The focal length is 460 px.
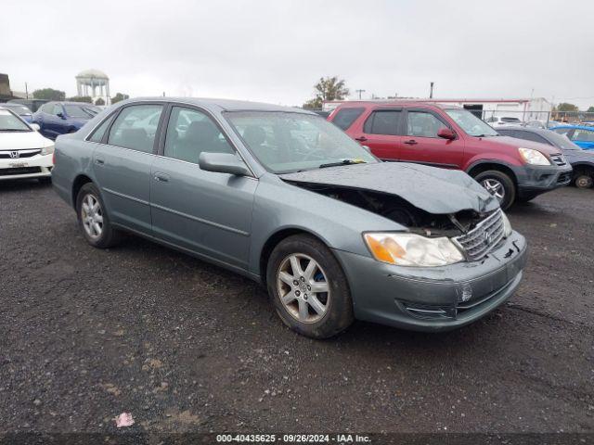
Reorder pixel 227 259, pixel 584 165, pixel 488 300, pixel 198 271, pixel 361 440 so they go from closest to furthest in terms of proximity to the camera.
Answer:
pixel 361 440, pixel 488 300, pixel 227 259, pixel 198 271, pixel 584 165

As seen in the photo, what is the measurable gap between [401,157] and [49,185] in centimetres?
652

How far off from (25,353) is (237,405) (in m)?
1.44

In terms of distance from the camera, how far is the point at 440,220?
125 inches

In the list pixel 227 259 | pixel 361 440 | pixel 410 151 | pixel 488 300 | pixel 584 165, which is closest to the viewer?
pixel 361 440

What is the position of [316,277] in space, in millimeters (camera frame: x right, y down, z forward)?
(125, 364, 3055)

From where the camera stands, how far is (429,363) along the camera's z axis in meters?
2.93

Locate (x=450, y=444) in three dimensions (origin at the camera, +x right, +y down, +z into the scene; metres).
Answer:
(0.74, 1.07, 2.23)

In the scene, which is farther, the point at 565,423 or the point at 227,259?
the point at 227,259

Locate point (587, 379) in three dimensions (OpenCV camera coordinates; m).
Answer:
(1.74, 0.94, 2.78)

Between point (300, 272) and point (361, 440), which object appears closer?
point (361, 440)

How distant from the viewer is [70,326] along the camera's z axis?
10.7 feet

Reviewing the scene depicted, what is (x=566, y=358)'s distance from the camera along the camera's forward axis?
9.82 feet

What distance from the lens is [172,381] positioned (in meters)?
2.68

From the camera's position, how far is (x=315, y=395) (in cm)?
259

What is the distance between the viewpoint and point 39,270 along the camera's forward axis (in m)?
4.30

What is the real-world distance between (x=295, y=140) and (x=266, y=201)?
974 millimetres

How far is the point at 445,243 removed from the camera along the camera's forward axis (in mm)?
2832

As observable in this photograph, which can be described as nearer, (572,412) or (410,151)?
(572,412)

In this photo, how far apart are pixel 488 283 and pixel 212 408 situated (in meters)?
1.78

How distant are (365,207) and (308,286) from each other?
2.24ft

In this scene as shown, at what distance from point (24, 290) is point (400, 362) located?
3056 millimetres

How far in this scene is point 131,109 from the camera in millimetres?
4617
